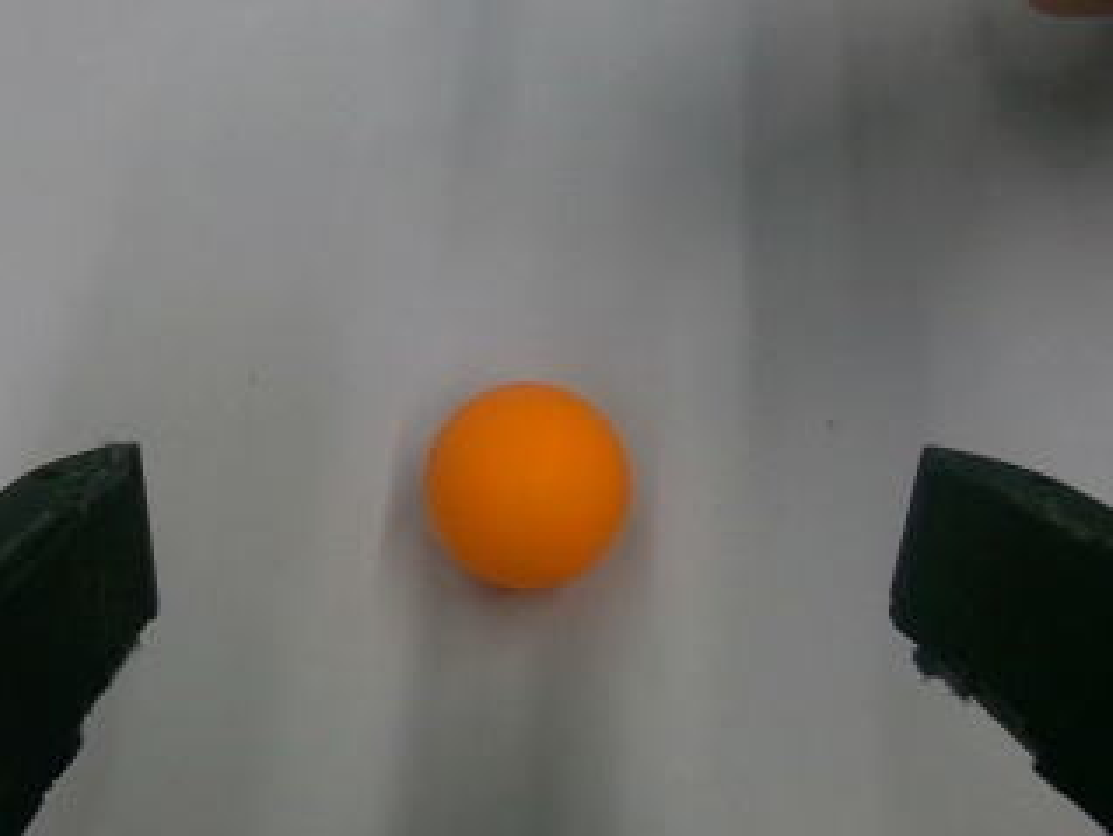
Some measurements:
Give your best guess for how wide the ball is. Report lengths in cm. Format: JSON
=> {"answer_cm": 3.8}
